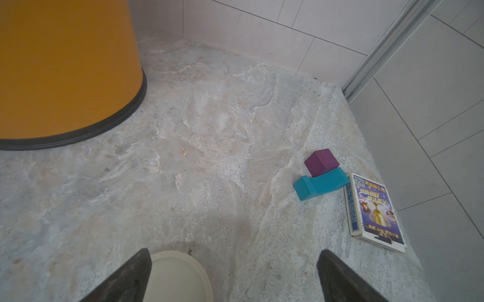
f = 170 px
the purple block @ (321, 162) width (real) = 1.7 in
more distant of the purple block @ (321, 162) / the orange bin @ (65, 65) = the purple block
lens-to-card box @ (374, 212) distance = 9.4 in
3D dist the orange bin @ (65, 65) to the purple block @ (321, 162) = 12.6 in
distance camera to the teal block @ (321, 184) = 9.7 in
